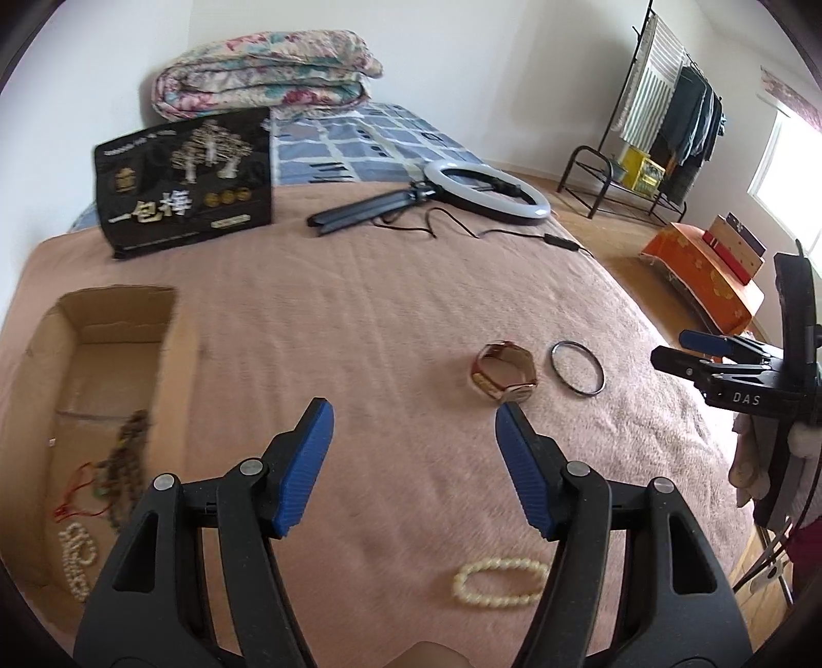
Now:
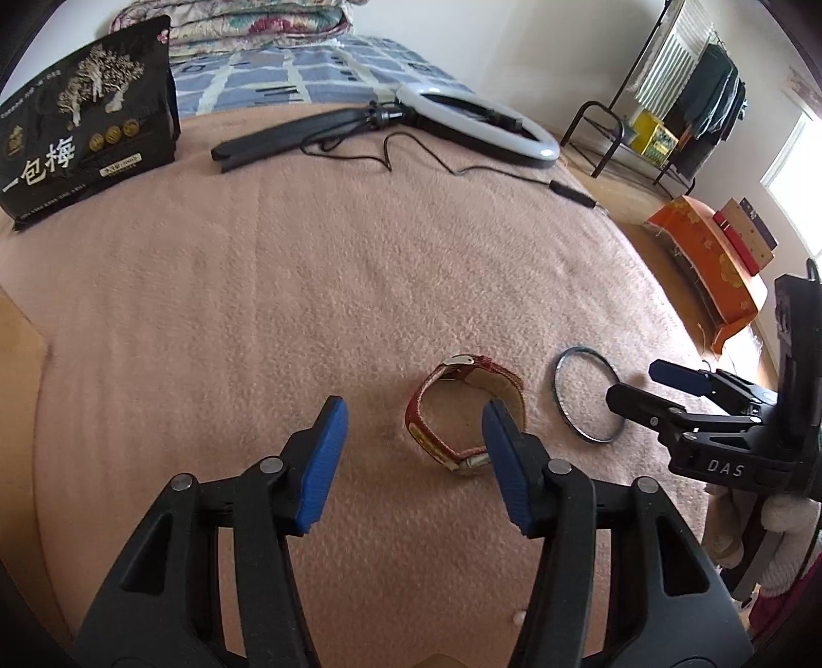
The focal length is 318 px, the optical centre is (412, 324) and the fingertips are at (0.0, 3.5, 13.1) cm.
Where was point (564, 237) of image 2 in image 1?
[554, 275]
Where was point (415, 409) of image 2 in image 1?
[477, 365]
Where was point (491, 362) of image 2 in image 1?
[513, 344]
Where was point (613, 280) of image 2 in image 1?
[592, 300]
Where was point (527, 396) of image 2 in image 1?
[535, 366]
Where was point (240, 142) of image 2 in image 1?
[328, 214]
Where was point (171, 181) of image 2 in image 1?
[279, 238]
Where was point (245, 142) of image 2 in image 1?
[332, 215]
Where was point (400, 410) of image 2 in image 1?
[466, 371]
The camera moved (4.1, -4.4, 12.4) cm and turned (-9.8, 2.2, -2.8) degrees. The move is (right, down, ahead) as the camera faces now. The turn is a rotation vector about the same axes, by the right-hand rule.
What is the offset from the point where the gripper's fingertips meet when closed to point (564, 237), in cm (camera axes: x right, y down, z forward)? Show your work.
Match in image 1: (554, 275)
Lens distortion: significant, but it mostly cancels in the depth
With the camera's turn undone = (554, 275) rotated by (9.8, -2.2, 2.8) degrees = (549, 226)
Disparity in x = 549 − 564 = -15 px
Pixels from centre = 549 − 412 = 137 px
Depth = (focal length × move right − pixels from centre × move ahead) ÷ disparity = (318 × 4.1 − 137 × 12.4) ÷ (-15) = (1303.8 − 1698.8) ÷ (-15) = -395 ÷ (-15) = 26.3 cm
Right of the camera ≈ 14.1 cm
Down from the camera ≈ -8.1 cm
Offset = (right, down, depth) − fingertips = (14.1, -8.1, 26.3) − (0.0, 3.5, 13.1) = (14.1, -11.6, 13.2) cm
Would closing now pinch that exact spot? no
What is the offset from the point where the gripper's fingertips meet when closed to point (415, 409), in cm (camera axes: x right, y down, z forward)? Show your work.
Match in image 1: (477, 365)
Lens distortion: small
With the camera's turn undone = (477, 365) rotated by (9.8, -2.2, 2.8) degrees = (463, 313)
Disparity in y = 313 − 409 = -96 px
Pixels from centre = 313 − 324 = -11 px
Depth = (focal length × move down − pixels from centre × move ahead) ÷ disparity = (318 × (-4.4) − (-11) × 12.4) ÷ (-96) = (-1399.2 − (-136.4)) ÷ (-96) = -1262.8 ÷ (-96) = 13.2 cm
Right of the camera = (x − centre x) × depth ÷ focal length = (415 − 412) × 13.2 ÷ 318 = 0.1 cm
Down from the camera = (y − centre y) × depth ÷ focal length = (409 − 324) × 13.2 ÷ 318 = 3.5 cm
Offset = (right, down, depth) − fingertips = (0.1, 3.5, 13.2) − (0.0, 3.5, 13.1) = (0.1, 0.0, 0.1) cm
Would closing now pinch that exact spot? yes
